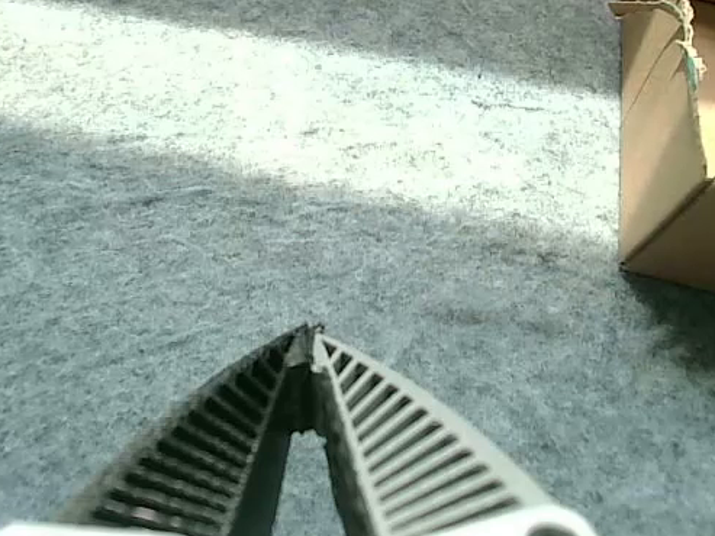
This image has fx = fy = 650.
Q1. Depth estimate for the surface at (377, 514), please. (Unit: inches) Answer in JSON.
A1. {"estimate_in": 3.4}

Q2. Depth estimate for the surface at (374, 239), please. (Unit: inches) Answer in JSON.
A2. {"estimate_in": 8.3}

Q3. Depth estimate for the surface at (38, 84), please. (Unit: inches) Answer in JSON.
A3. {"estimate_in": 8.8}

